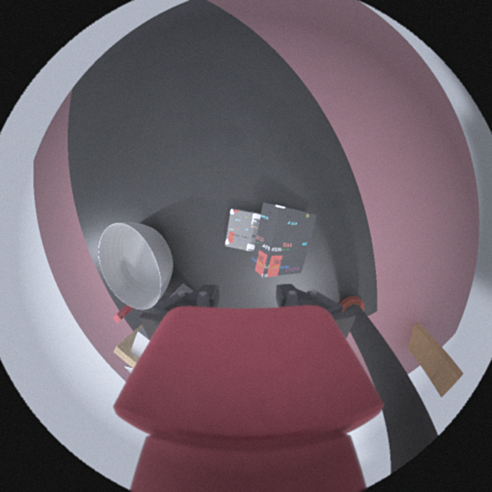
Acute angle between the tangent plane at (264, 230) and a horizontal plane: 56°
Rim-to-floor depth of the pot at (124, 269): 3in
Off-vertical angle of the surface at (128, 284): 15°
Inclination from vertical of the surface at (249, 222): 90°
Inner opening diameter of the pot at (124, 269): 9in
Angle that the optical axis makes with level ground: 74°
